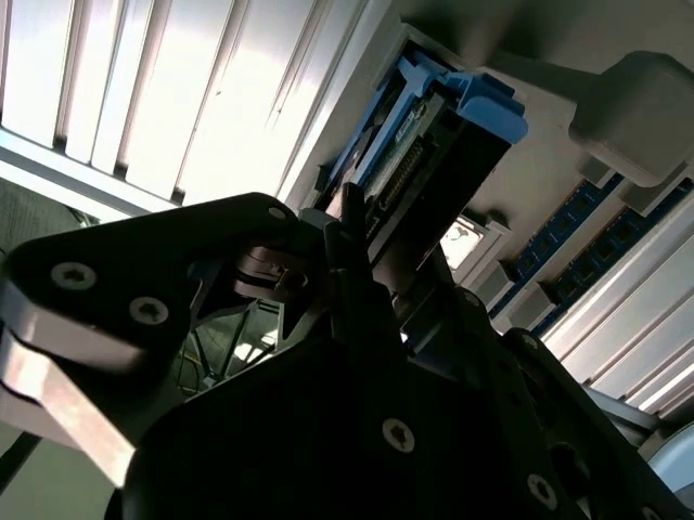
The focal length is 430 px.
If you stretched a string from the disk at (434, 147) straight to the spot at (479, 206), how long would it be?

17.5 cm

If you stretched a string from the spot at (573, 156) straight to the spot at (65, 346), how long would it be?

27.8 cm

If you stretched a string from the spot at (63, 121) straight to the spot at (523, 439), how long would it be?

30.9 cm

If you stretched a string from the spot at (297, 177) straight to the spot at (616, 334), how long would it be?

27.6 cm

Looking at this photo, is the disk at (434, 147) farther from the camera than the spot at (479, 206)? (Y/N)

N

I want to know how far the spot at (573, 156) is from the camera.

26.0 cm

